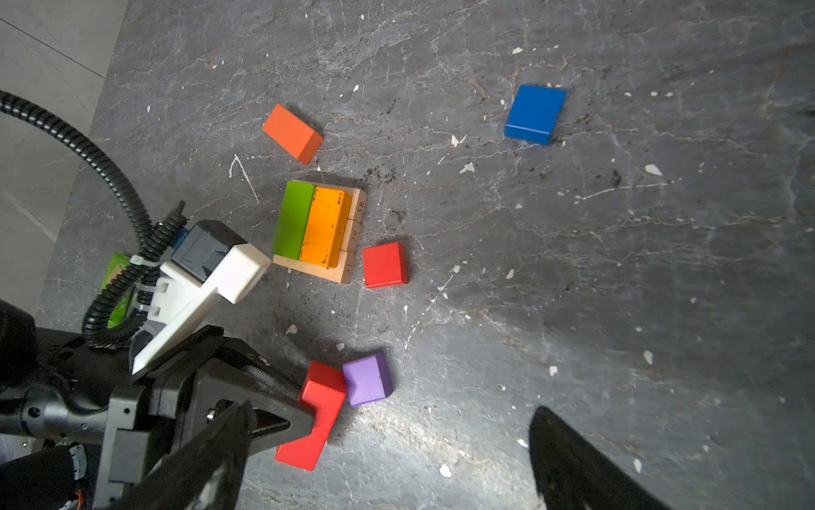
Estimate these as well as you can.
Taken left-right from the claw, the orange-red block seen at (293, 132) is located 87 mm left.
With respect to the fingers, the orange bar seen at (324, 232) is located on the left.
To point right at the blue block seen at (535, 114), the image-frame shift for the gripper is up.
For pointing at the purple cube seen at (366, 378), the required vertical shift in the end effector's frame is down.
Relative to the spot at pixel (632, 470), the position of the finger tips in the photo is higher.
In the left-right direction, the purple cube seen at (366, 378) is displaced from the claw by 15 mm left.
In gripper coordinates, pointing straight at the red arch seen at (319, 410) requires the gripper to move down.
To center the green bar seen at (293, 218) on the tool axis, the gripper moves 77 mm left and 7 mm up.
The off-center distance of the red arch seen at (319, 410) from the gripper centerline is 48 mm left.
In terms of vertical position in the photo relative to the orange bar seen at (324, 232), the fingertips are further down.
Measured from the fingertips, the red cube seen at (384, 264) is 130 mm away.
